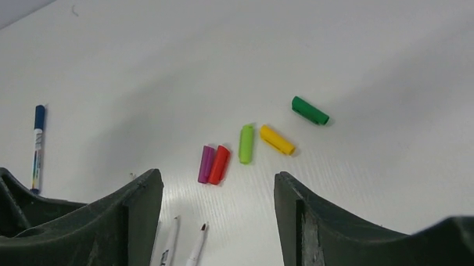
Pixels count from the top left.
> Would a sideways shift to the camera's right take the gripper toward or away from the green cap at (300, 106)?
Toward.
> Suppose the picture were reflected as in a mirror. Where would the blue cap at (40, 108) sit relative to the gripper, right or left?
Right.
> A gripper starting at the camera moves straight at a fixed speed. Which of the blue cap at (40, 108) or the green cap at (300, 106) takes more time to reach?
The blue cap.
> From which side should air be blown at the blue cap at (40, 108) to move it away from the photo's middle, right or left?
Right.
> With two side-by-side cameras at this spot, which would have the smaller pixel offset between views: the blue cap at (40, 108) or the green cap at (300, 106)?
The blue cap.
